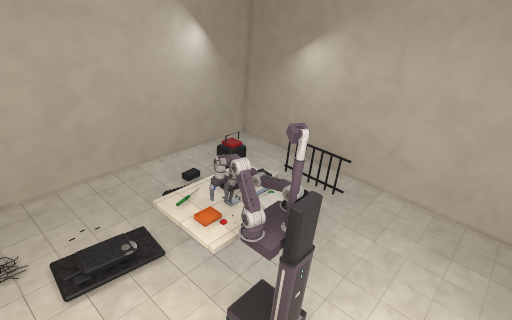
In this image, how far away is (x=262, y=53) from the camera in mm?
4949

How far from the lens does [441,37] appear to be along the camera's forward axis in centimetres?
331.3

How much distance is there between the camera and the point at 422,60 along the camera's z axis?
3.49 metres

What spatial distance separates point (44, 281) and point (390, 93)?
4038 millimetres

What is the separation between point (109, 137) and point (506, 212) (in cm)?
464.6

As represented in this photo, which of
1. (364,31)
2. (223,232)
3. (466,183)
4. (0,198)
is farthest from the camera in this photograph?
(364,31)

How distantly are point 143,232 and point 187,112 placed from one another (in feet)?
7.00

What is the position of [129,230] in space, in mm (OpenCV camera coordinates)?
(-1287, 717, 3181)

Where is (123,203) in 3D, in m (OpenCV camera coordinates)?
(-1.512, 0.496, 3.567)

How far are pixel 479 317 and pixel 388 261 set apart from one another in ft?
2.62

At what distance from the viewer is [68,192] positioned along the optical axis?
3.67 m

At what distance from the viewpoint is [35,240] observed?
2.95 meters

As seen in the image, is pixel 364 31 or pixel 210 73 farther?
pixel 210 73

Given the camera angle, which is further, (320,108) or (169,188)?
(320,108)

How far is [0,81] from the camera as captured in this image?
2897 millimetres

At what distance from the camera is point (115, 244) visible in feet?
9.24

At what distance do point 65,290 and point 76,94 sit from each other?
2.06 m

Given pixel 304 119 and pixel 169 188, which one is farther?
pixel 304 119

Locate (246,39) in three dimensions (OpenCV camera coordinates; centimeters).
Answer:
(-15.3, -194.0, 503.4)

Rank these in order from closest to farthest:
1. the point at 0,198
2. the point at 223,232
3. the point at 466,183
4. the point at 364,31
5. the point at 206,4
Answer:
the point at 223,232 < the point at 0,198 < the point at 466,183 < the point at 364,31 < the point at 206,4

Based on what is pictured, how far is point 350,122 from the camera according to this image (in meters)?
4.29

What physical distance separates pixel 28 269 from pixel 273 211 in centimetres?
224.2

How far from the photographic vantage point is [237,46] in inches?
194.63
